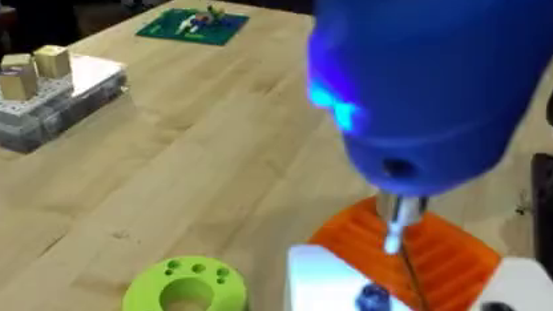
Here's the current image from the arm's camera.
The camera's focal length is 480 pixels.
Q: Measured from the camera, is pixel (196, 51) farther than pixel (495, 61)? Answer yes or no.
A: Yes
